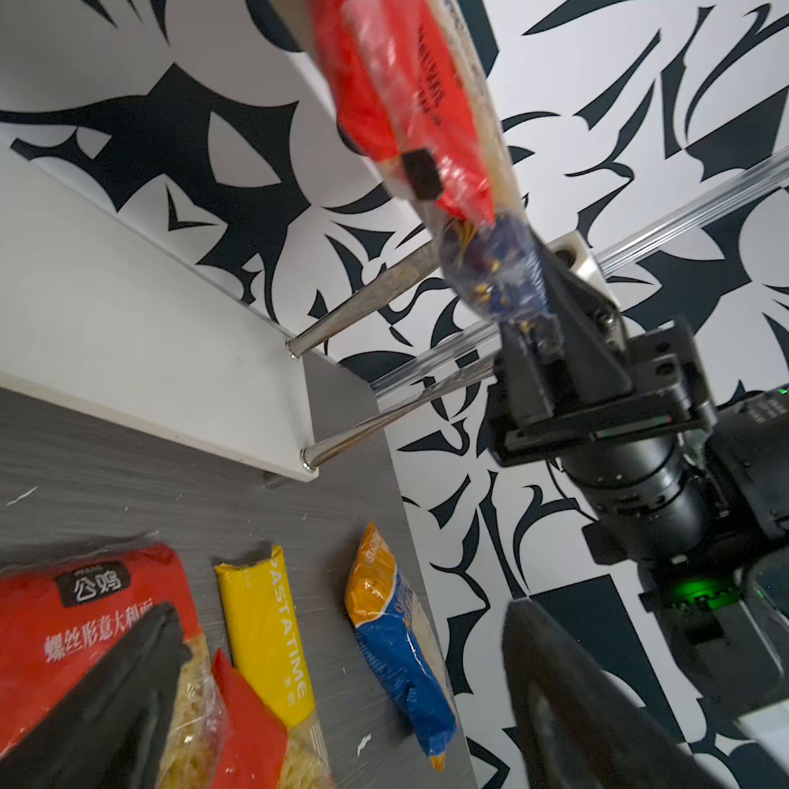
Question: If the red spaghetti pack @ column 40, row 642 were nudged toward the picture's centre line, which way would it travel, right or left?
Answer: Right

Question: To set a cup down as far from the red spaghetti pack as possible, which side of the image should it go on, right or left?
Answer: Right

